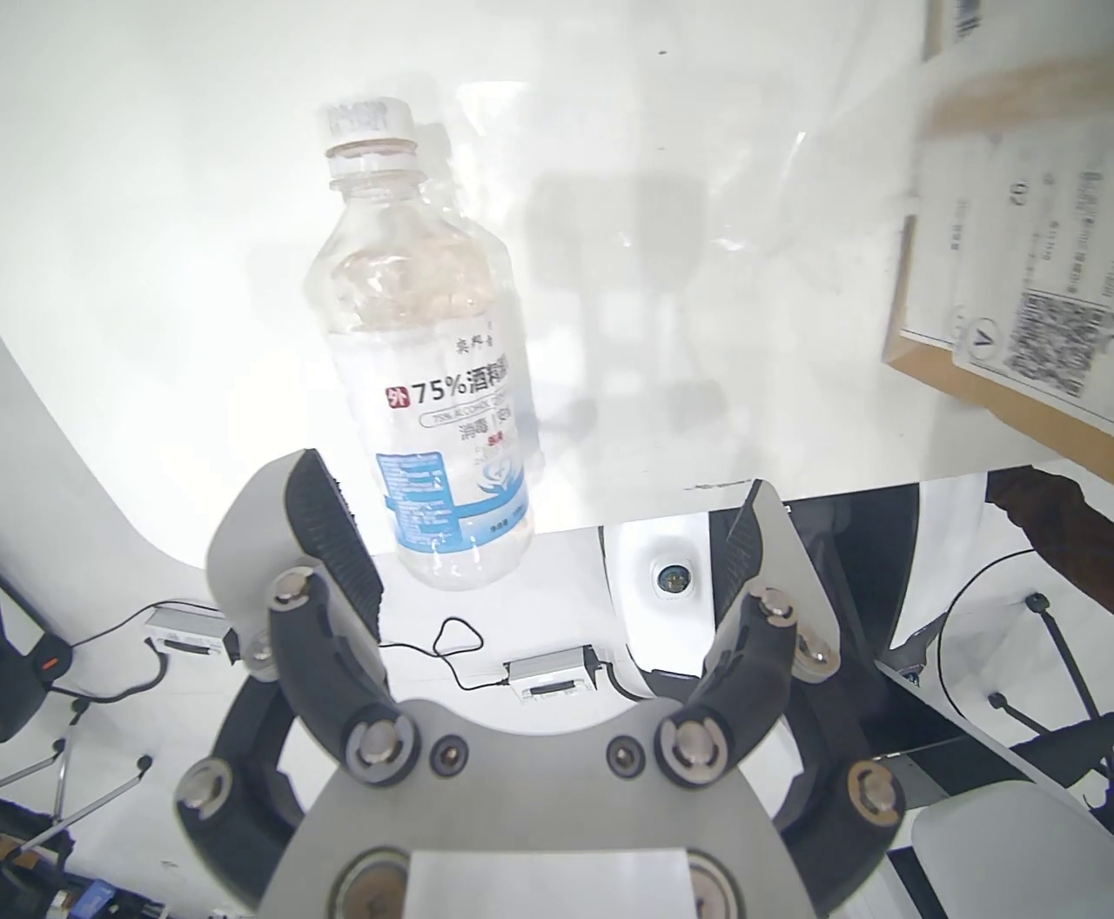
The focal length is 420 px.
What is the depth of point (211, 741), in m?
1.535
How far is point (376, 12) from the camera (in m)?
0.132
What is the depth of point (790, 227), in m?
0.167
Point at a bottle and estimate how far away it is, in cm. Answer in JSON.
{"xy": [400, 288], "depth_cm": 12.8}
